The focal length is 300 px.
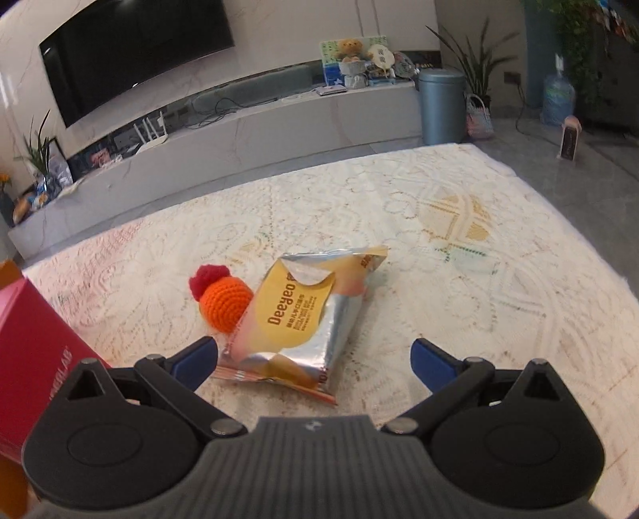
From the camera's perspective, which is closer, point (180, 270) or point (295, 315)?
point (295, 315)

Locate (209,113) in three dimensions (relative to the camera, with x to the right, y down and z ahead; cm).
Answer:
(-63.8, -92.7, 153.7)

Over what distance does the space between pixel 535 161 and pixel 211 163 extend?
1714mm

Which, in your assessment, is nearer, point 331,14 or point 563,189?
point 563,189

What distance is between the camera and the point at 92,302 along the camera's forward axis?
290 mm

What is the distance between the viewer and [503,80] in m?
1.471

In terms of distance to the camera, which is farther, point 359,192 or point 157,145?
point 157,145

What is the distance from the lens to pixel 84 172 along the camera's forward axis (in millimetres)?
1581

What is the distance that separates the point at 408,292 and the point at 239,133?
57.68 inches

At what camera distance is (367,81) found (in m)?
1.382

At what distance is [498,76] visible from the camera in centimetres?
144.9

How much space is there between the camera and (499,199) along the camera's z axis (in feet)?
0.920

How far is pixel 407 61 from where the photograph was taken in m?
1.377

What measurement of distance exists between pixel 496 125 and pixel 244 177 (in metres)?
1.629

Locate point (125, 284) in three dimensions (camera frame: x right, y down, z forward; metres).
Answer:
(-0.222, 0.018, 0.298)

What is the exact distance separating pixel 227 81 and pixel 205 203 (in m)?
1.449

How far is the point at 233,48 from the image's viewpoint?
1280mm

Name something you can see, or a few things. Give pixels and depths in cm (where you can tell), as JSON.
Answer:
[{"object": "red tuft", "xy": [211, 276], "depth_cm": 20.9}, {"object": "cream lace tablecloth", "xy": [459, 240]}]
